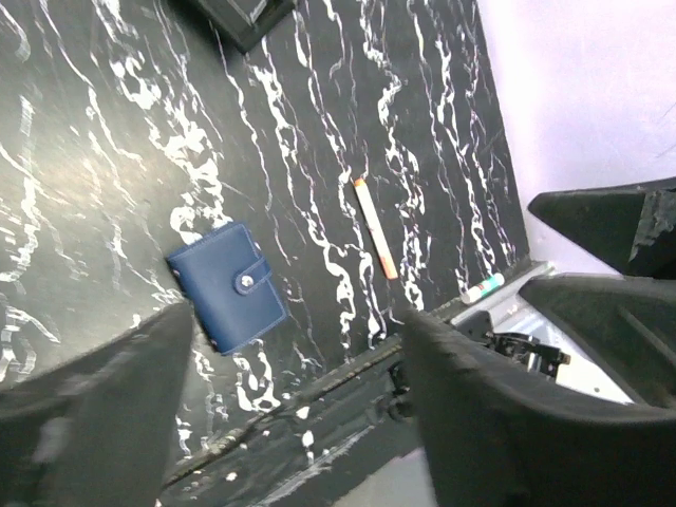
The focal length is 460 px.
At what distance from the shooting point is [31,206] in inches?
12.91

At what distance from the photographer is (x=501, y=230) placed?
0.71 metres

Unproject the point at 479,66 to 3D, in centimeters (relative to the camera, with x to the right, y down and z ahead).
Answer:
(20.5, -27.4, 68.4)

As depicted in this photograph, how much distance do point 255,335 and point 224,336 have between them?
0.03 m

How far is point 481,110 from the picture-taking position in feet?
2.24

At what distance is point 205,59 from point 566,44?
51.2cm

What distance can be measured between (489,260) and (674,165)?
25.0 cm

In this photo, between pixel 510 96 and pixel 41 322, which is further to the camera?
pixel 510 96

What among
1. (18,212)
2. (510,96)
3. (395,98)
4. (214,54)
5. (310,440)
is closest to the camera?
(18,212)

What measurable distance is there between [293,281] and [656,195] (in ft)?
1.03

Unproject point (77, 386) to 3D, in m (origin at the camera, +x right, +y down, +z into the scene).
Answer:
(-0.046, 0.024, 0.077)

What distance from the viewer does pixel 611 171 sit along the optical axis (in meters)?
0.67

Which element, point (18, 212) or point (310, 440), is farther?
point (310, 440)

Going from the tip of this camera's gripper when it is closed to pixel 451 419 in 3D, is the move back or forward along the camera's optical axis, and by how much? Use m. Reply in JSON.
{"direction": "back", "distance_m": 0.045}

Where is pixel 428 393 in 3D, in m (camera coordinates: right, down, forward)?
(0.023, 0.037, 0.121)

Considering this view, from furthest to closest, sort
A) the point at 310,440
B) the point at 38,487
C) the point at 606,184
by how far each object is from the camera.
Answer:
the point at 606,184 → the point at 310,440 → the point at 38,487

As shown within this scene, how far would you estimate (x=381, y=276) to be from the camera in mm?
551

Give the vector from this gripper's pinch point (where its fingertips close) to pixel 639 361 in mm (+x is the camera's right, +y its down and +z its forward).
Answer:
(137, 25, 46)

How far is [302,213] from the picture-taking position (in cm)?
48.3

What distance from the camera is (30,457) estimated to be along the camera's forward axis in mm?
59

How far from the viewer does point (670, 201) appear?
24.9 cm

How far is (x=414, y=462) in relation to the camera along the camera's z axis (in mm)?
578

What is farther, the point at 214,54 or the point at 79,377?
the point at 214,54

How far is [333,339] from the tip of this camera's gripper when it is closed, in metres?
0.36

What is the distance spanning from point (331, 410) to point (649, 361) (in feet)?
1.18

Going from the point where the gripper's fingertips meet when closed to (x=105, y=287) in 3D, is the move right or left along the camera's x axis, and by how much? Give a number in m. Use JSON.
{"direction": "left", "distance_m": 0.177}

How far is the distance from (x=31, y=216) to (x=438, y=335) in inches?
13.28
